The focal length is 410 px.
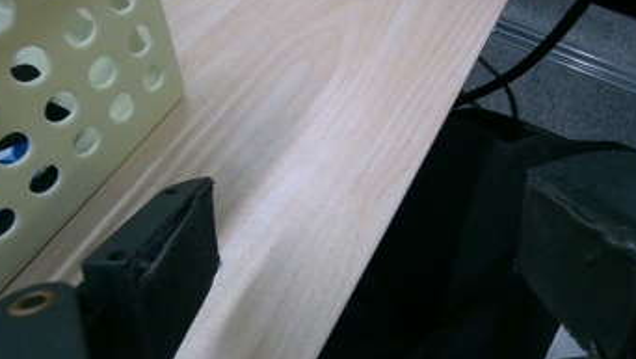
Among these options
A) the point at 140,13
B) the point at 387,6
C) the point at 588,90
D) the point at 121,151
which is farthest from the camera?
the point at 588,90

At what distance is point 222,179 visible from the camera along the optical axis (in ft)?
0.466

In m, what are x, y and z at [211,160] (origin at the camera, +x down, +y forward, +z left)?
(-0.007, 0.146, 0.038)

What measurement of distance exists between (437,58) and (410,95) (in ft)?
0.090

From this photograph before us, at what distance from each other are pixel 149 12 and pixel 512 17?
1.375 metres

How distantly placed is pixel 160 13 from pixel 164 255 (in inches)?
3.43

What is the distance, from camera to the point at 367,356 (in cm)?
22.9

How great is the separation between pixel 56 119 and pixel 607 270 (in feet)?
0.436

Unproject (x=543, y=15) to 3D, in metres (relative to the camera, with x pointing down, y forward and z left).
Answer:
(-0.527, 1.246, -0.728)

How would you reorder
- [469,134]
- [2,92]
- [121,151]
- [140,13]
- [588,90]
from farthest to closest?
[588,90] → [469,134] → [121,151] → [140,13] → [2,92]

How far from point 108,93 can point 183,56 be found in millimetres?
58

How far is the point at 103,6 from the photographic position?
0.103 m

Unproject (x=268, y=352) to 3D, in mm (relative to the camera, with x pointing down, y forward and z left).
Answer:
(49, 115, 14)

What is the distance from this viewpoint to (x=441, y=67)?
0.174 m

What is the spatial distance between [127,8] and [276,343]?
0.333 ft

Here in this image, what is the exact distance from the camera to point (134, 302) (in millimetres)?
63

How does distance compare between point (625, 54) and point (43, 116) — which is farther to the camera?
point (625, 54)

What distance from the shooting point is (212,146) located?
14.9cm

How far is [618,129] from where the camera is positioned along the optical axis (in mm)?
1042

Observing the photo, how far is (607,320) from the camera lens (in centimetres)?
6.5

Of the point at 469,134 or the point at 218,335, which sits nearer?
the point at 218,335

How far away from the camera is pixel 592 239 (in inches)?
2.70

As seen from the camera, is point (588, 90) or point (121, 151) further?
point (588, 90)
